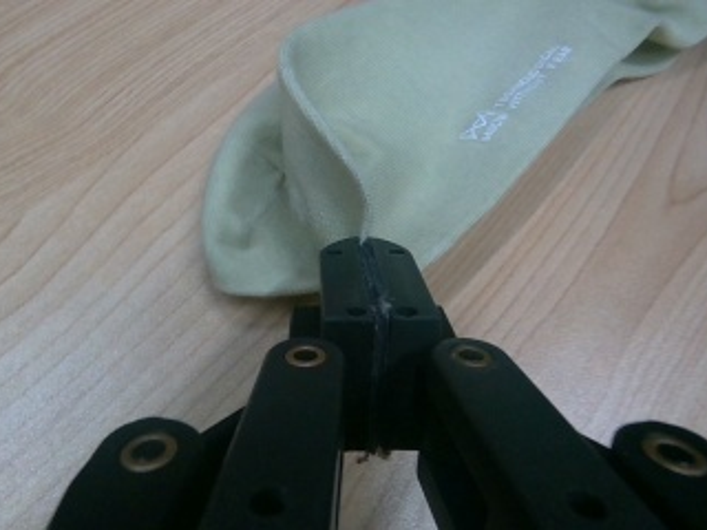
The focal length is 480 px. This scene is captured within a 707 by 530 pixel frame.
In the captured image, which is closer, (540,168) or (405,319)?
(405,319)

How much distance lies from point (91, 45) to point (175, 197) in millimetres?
69

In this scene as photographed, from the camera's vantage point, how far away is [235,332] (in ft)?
0.39

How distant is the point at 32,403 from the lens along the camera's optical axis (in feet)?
0.34

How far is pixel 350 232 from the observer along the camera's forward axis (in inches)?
4.24

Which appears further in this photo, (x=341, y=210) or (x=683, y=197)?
(x=683, y=197)

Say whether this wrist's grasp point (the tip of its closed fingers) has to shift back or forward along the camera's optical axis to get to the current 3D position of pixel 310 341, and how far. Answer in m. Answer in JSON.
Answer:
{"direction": "back", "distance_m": 0.039}

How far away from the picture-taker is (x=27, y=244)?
120mm

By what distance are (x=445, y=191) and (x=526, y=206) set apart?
1.28 inches

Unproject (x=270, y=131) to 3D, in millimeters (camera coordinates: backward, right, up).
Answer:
(-129, -23, 36)

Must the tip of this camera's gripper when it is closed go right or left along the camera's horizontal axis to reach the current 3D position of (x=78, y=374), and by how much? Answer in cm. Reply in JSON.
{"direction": "left", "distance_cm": 6.5}

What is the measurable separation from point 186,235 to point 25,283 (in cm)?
4.2

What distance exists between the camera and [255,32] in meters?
0.16

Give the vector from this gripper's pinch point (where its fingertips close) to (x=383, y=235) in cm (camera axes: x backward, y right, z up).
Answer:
(-0.2, 0.6, 1.5)

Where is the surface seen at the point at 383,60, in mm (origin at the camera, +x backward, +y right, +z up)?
(-140, 8, 59)

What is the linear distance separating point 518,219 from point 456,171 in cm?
2.6

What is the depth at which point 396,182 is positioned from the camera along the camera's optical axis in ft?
0.41

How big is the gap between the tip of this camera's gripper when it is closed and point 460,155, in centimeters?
5.0

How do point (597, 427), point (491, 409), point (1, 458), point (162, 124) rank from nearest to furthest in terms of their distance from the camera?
point (491, 409) → point (1, 458) → point (597, 427) → point (162, 124)

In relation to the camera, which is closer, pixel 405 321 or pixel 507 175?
pixel 405 321

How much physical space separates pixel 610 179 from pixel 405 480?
4.31 inches

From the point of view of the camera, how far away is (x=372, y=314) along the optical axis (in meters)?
0.08

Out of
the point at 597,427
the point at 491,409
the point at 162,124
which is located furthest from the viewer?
the point at 162,124

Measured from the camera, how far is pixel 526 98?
0.484 feet

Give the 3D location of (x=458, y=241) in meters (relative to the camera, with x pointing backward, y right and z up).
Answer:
(-0.127, 0.027, 0.006)

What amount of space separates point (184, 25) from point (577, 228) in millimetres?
144

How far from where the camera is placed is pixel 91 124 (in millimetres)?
139
